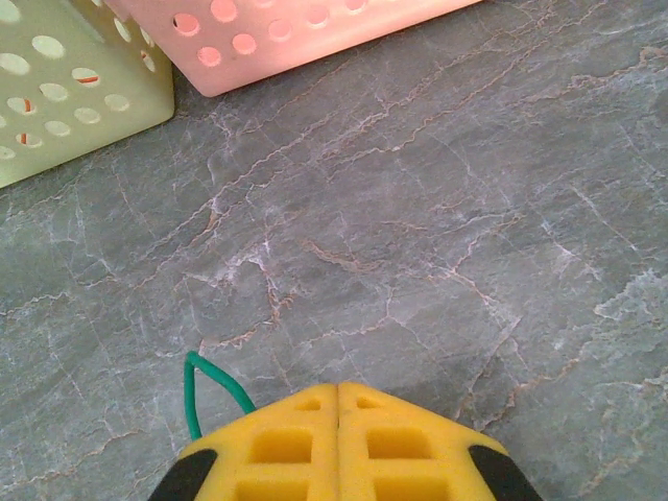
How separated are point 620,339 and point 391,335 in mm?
64

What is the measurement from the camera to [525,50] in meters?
0.150

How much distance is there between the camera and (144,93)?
0.547 ft

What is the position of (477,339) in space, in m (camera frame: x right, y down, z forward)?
(0.042, 0.028, 0.122)

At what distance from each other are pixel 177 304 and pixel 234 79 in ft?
0.310

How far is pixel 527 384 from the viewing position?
0.115 meters

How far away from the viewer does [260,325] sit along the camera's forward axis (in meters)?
0.143

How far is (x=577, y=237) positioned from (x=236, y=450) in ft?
0.371

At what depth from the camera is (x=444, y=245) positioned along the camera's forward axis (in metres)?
0.134

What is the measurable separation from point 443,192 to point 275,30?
0.283ft

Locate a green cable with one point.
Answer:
(190, 389)

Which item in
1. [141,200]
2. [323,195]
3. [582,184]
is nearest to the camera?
[582,184]

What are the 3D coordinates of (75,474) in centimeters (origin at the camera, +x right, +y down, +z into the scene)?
(-9.3, 8.0, 14.3)

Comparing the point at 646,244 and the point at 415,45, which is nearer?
the point at 646,244

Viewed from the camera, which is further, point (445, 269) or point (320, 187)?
point (320, 187)

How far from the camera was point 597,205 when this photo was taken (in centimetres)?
12.5

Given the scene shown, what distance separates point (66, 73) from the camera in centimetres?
14.7

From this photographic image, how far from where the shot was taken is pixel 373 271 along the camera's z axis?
0.138 m
